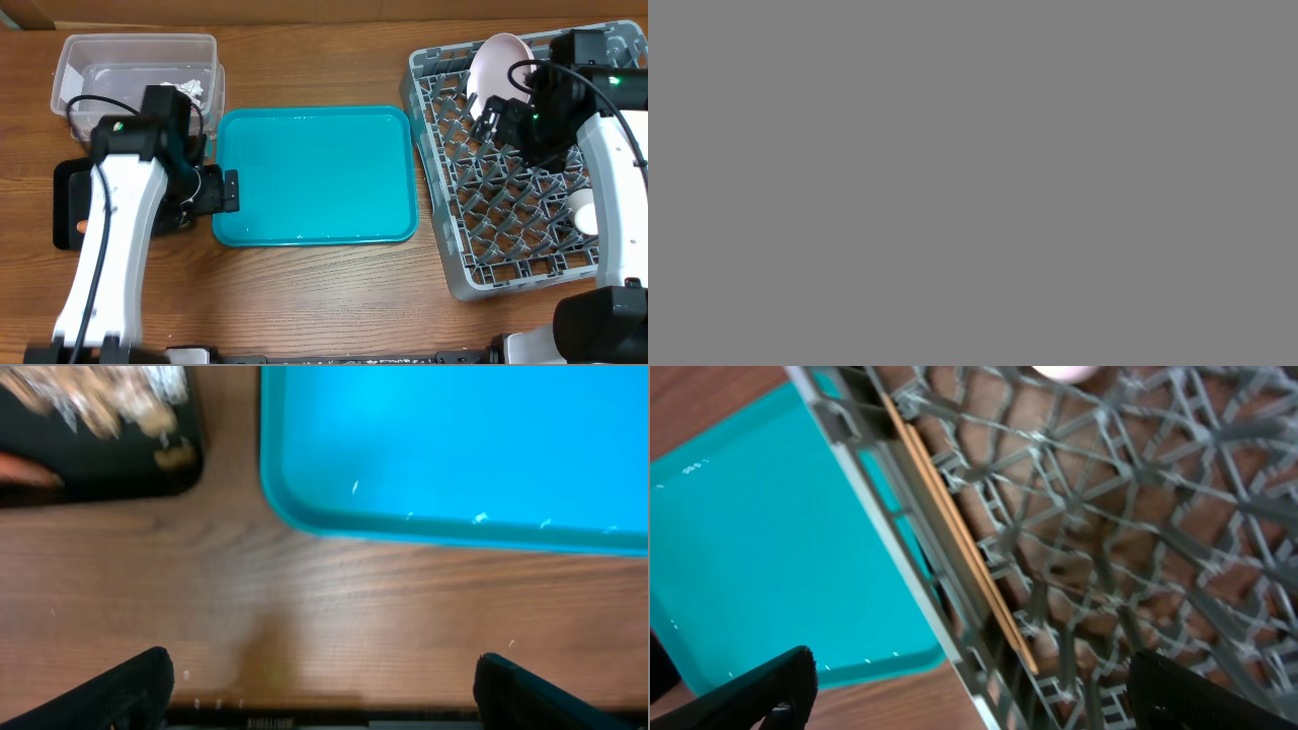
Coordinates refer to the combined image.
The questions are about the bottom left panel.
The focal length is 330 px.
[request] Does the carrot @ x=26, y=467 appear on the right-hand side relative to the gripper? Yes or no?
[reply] No
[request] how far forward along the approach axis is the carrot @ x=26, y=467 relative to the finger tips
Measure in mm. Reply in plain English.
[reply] Along the gripper's pointing direction, the carrot @ x=26, y=467 lies ahead of the fingertips by 143 mm.
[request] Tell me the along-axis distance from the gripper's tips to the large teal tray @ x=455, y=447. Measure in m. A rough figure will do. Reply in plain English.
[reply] Depth-wise, along the approach, the large teal tray @ x=455, y=447 lies in front of the fingers by 0.17 m.
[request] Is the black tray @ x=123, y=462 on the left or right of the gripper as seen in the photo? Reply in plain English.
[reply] In the photo, the black tray @ x=123, y=462 is found to the left of the gripper.
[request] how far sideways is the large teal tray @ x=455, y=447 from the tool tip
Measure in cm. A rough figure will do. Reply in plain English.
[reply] In the left-right direction, the large teal tray @ x=455, y=447 is displaced from the claw by 10 cm right.
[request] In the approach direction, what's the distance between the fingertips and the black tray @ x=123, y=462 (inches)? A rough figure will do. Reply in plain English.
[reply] Only counting the approach direction, the black tray @ x=123, y=462 is forward of the fingertip plane by 6 in.
